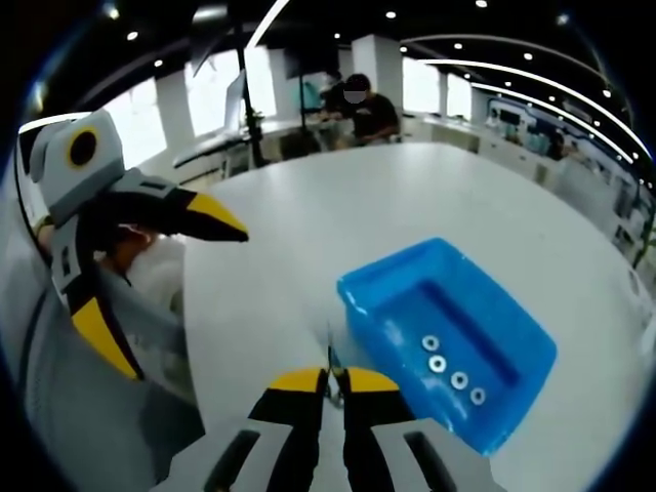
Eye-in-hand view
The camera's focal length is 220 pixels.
Along the camera's viewing axis, the blue container at [446, 338] is 17.2 centimetres out.
Along the camera's viewing axis, the point at [242, 270] is 26.4 centimetres out.
Along the camera's viewing axis, the point at [210, 150] is 56.7 centimetres out.
Along the camera's viewing axis, the point at [187, 349] is 17.7 centimetres out.
Along the camera's viewing axis, the point at [449, 105] is 362.1 centimetres out.
Along the camera's viewing axis, the point at [199, 198] is 12.5 centimetres out.
Relative to the camera, the point at [180, 131] sits at a depth of 257.0 centimetres.
